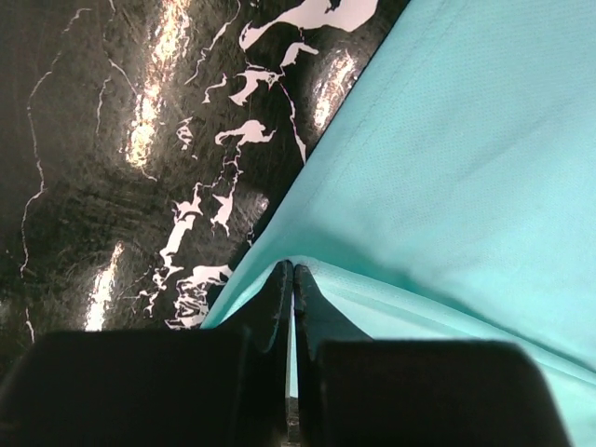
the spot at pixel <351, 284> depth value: 17.6 centimetres
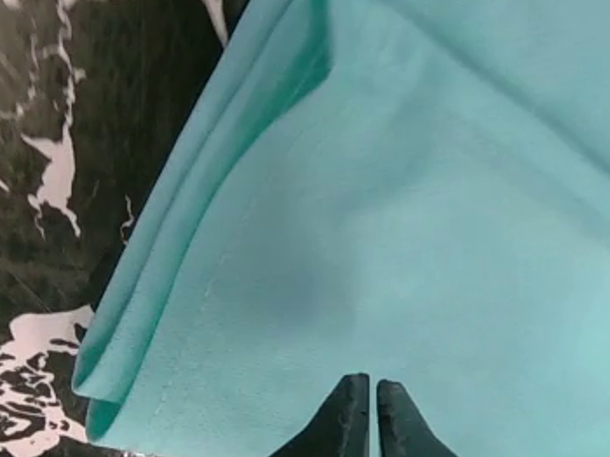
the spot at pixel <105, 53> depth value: 13.3 centimetres
